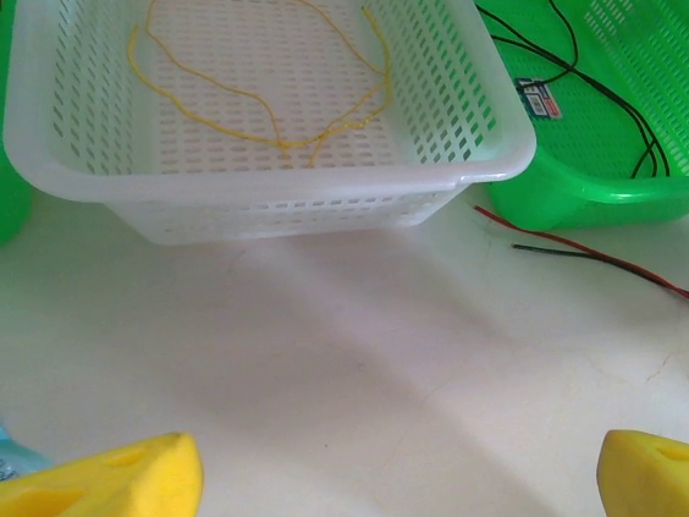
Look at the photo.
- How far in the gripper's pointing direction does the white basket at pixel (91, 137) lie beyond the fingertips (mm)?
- 198 millimetres
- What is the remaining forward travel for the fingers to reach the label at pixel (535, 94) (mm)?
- 427 millimetres
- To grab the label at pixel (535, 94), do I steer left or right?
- right
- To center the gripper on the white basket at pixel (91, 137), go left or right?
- left
